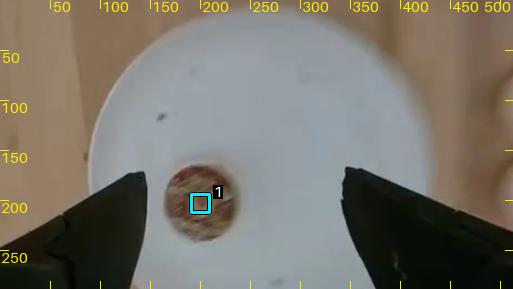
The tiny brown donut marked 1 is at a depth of 225 millimetres.
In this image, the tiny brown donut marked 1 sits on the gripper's left.
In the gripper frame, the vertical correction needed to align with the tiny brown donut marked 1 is 73 millimetres down.
